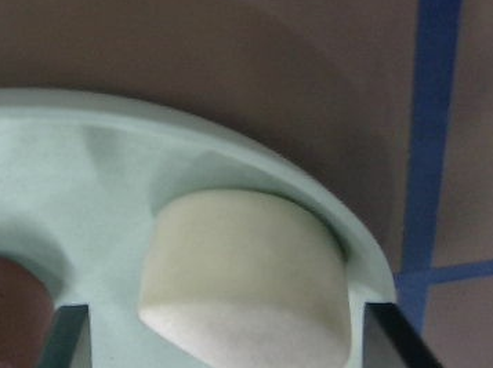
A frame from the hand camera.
[request] How much approach distance remains between the fingertips and the pale green plate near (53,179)? No need to be exact.
[reply] about 12 mm
[request] For a straight-on approach to the pale green plate, what lateral and vertical repositioning does the gripper need first? No need to be exact.
[reply] 45 mm left / 37 mm up
